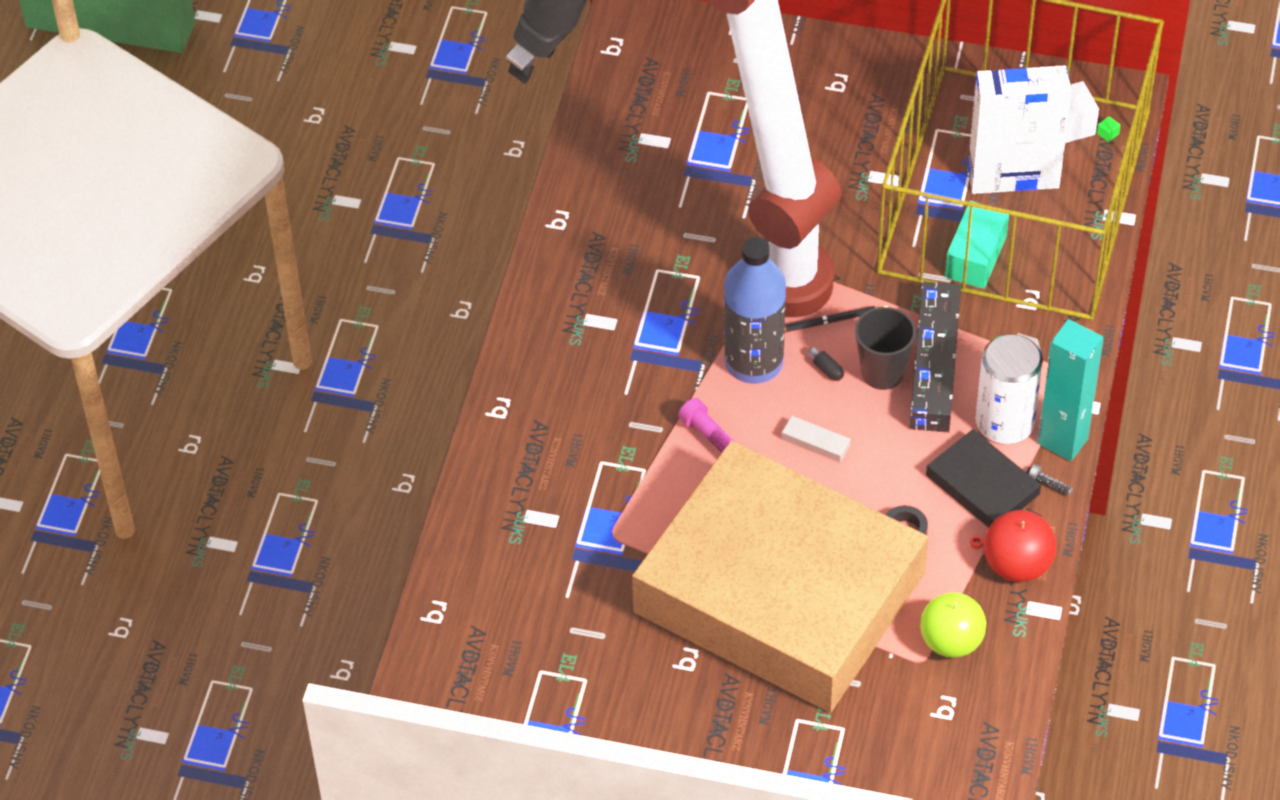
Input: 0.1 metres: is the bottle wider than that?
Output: No.
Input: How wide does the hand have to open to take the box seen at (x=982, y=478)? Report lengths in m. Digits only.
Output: 0.11
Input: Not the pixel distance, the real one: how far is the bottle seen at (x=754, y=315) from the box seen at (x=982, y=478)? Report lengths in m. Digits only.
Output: 0.31
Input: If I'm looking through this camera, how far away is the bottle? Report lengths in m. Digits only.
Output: 3.73
